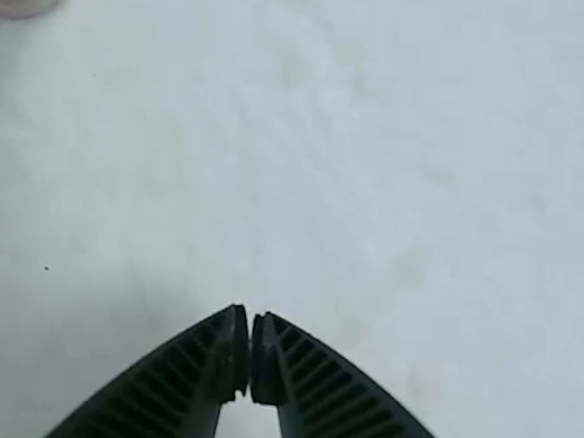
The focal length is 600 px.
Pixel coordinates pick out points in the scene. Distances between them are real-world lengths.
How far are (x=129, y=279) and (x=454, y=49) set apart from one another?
113 mm

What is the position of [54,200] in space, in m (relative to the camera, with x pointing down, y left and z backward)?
(-0.005, 0.068, -0.170)

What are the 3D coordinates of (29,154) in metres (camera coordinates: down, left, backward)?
(-0.019, 0.076, -0.172)

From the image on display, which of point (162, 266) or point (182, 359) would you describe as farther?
point (162, 266)

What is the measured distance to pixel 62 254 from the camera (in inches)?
6.61

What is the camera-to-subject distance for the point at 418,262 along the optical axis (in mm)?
167

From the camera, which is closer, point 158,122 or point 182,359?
point 182,359

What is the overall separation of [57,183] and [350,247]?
0.283 ft

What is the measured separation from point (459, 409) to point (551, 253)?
50mm

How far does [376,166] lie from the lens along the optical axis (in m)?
0.171

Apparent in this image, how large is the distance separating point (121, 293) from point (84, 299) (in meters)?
0.011

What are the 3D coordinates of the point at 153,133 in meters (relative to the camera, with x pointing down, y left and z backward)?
(-0.025, 0.040, -0.173)

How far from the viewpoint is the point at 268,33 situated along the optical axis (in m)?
0.177

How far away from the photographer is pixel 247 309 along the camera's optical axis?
0.166 metres

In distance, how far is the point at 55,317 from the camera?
0.543ft

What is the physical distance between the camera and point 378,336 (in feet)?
0.541

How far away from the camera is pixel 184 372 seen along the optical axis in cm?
10.9

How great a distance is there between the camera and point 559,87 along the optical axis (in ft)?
0.572

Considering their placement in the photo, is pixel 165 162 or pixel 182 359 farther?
pixel 165 162

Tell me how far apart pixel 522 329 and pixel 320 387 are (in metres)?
0.083

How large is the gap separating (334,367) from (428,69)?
100mm
